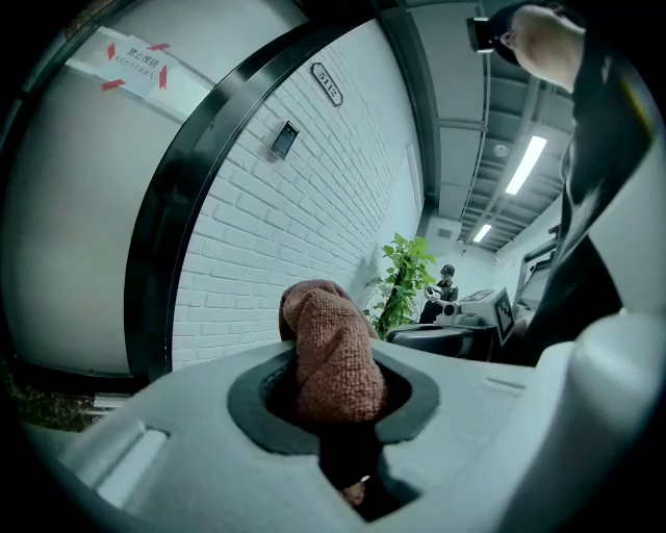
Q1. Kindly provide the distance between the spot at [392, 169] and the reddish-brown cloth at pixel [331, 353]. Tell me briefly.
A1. Roughly 69.6 in in a straight line.

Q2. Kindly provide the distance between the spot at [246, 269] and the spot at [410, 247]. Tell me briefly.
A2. Roughly 57.2 in in a straight line.

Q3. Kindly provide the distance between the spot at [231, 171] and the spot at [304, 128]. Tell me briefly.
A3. Roughly 15.1 in in a straight line.

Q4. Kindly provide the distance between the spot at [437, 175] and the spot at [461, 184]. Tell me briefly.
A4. Roughly 22.0 in in a straight line.

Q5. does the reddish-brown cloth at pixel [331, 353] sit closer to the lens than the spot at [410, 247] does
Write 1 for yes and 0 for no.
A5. 1

